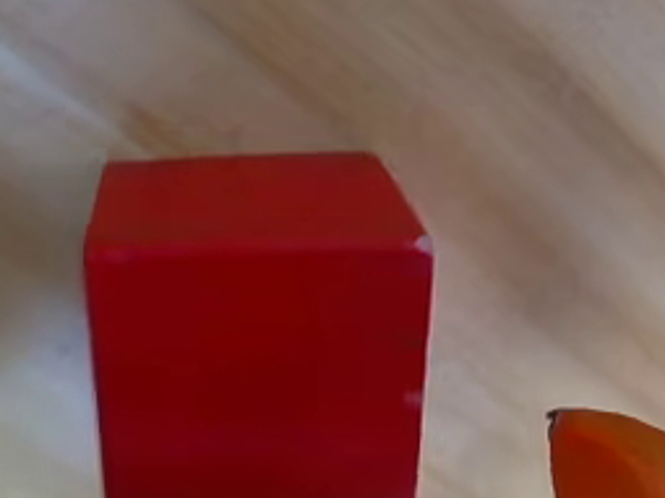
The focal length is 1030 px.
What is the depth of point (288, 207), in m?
0.127
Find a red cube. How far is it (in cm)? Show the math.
Position in the image: (256, 342)
Opposite edges: (89, 349), (425, 339)
Size in the image = √((425 − 89)² + (349 − 339)²) = 336 px
Physical size ≈ 3.9 cm
Depth = focal length × physical size / size in the image = 1030 × 3.9 / 336 = 12.0 cm
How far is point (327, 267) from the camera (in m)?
0.117
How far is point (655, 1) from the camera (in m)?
0.142
